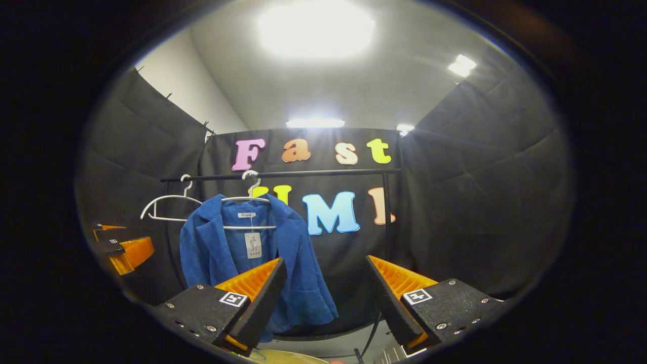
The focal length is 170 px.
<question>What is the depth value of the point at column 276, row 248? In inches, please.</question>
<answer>I'd say 17.1 in.</answer>
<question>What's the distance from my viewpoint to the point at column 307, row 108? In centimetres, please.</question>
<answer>Estimated at 256.9 cm.</answer>
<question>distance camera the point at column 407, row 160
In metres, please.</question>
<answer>Looks like 1.136 m.</answer>
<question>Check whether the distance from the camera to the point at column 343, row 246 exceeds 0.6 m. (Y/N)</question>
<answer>Y</answer>
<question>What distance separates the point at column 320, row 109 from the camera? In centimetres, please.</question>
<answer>260.9 cm from the camera.</answer>
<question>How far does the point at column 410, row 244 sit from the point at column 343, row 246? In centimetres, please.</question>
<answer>Best guess: 46.0 cm.</answer>
